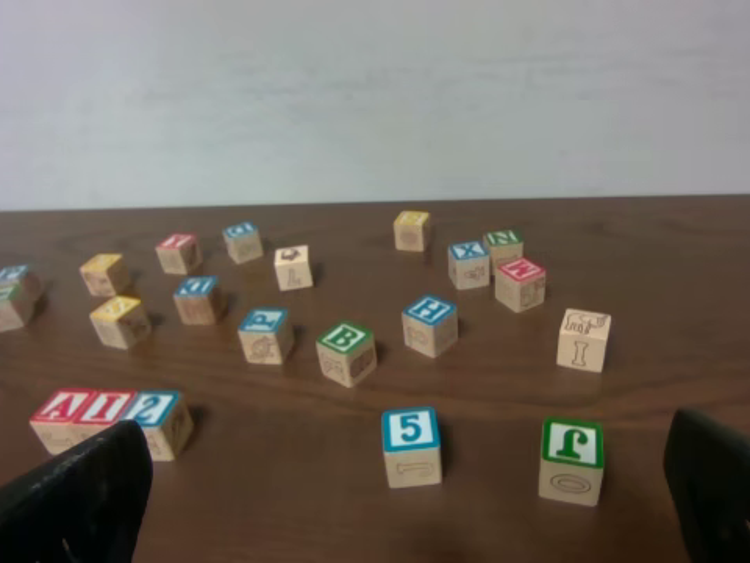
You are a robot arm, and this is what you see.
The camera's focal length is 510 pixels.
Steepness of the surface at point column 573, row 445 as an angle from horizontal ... 1 deg
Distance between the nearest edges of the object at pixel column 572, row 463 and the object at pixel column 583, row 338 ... 8 cm
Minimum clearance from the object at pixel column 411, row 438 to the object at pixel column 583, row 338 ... 11 cm
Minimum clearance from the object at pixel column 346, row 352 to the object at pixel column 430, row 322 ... 3 cm
